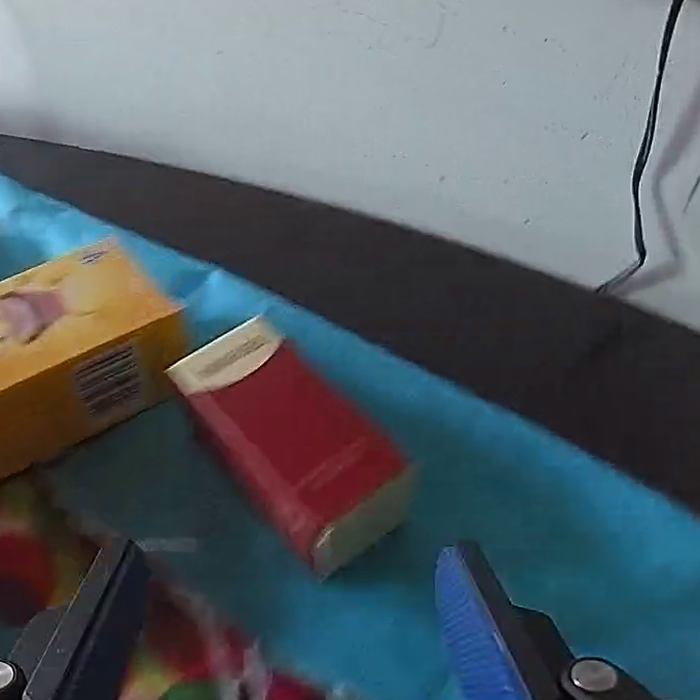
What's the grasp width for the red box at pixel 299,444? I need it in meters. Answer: 0.032 m
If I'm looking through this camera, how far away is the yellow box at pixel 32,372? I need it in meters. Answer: 0.154 m
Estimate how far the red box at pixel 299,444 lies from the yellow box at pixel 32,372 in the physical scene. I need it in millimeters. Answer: 71 mm
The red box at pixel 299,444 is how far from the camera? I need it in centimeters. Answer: 14.3 cm
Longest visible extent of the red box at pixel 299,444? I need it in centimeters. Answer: 6.5 cm
